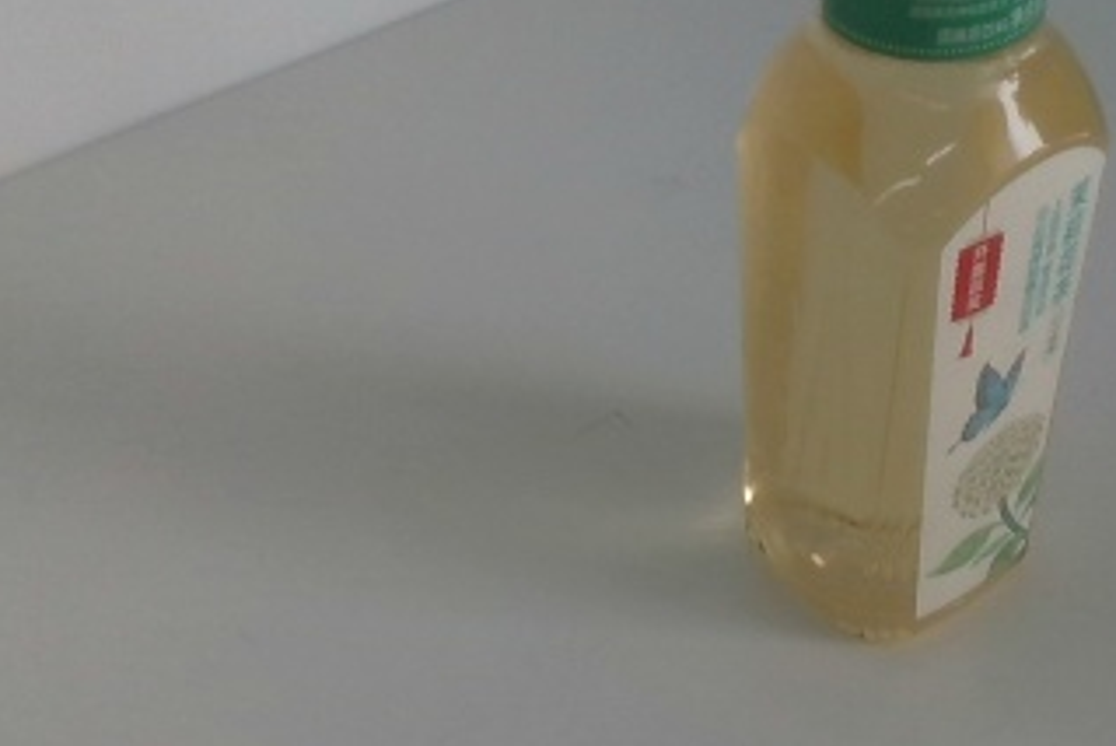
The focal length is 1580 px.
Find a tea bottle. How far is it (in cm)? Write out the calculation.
Position in the image: (928, 295)
Edge pixels: (743, 274), (1082, 274)
Size in pixels = 1082 - 743 = 339 px
Physical size: about 6.8 cm
Distance = focal length * physical size / size in pixels = 1580 * 6.8 / 339 = 31.7 cm
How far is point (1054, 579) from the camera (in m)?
0.400
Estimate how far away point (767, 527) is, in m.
0.385
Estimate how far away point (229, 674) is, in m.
0.387
